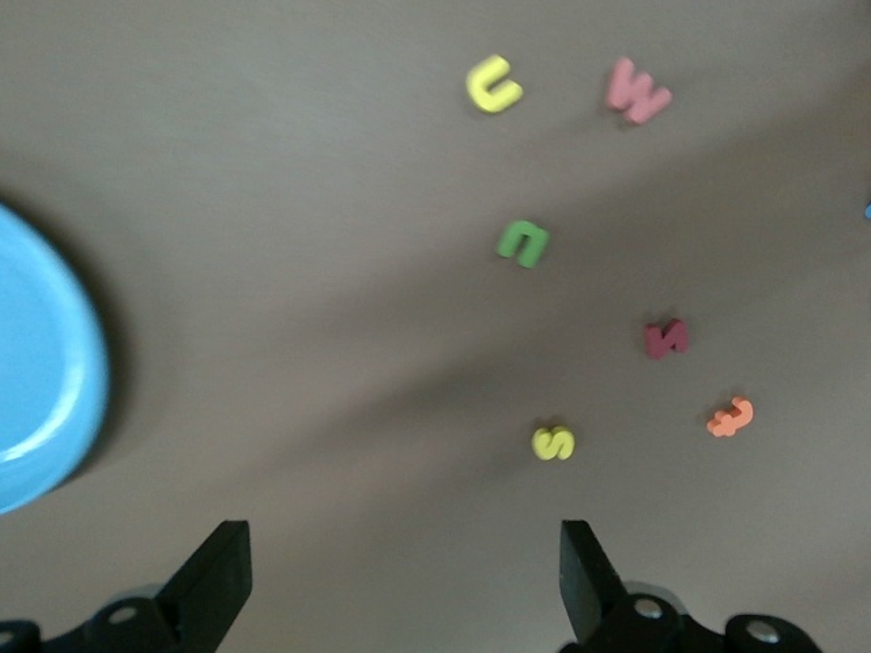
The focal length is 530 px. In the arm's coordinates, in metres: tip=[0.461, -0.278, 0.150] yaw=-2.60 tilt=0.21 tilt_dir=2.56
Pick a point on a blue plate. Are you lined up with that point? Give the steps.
Blue plate: at (52, 346)
Where the gripper would land: (396, 361)
Error right in the image: about -0.190 m
Error up in the image: about 0.024 m
Image right, in the arm's axes = (cos(yaw), sin(yaw)) = (cos(-2.60), sin(-2.60)) = (-0.857, -0.516)
Image up, in the arm's axes = (-sin(yaw), cos(yaw)) = (0.516, -0.857)
Move = error right * image right + error up * image up = -0.190 * (-0.857, -0.516) + 0.024 * (0.516, -0.857) = (0.175, 0.077) m
Target = tip + move = (0.461, -0.278) + (0.175, 0.077) = (0.636, -0.201) m
Length of the move = sqrt(0.175^2 + 0.077^2) = 0.191 m
Lined up (within 0.02 m)? 0.191 >= 0.02, so no
